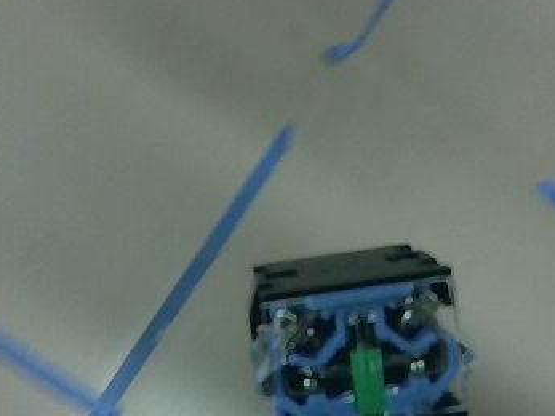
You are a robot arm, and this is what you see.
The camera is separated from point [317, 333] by 14.0 cm.
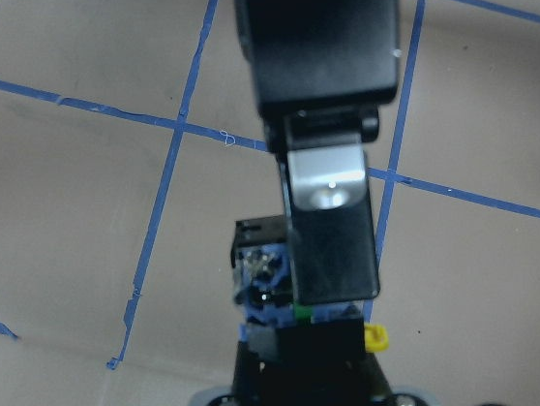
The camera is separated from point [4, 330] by 44.4 cm.
